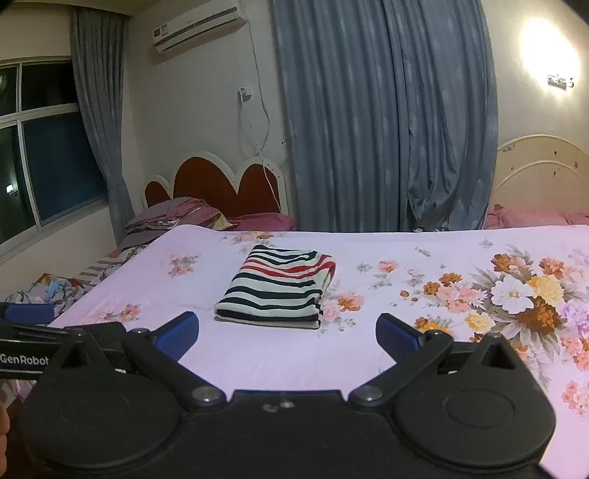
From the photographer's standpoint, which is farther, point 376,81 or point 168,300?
point 376,81

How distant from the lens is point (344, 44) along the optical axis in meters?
1.404

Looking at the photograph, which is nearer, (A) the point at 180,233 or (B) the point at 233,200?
(A) the point at 180,233

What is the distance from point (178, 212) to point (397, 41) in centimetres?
184.7

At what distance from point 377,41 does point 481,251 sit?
1536 millimetres

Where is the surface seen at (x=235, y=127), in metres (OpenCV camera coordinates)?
(-0.405, -0.949, 1.953)

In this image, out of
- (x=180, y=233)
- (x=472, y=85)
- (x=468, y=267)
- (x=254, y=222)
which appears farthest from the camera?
(x=254, y=222)

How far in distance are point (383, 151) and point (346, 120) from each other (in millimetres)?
321

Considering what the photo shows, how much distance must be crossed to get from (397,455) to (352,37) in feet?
6.612

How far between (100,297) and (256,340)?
495 mm

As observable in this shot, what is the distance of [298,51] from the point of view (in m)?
1.528

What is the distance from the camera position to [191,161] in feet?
6.926

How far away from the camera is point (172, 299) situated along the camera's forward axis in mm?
644

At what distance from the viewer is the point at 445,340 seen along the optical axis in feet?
0.259

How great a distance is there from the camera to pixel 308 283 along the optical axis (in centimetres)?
58.0

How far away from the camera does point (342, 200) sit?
1.863 meters

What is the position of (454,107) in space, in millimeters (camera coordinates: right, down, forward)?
(1043, -895, 1315)

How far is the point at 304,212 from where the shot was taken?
6.514 ft

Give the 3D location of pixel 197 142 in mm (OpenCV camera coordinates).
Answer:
(-755, -898, 2077)

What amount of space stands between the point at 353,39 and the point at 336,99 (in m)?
0.467

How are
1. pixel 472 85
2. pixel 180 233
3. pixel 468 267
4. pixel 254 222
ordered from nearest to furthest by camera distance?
pixel 468 267
pixel 180 233
pixel 472 85
pixel 254 222

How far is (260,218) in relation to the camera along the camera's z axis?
6.728 ft
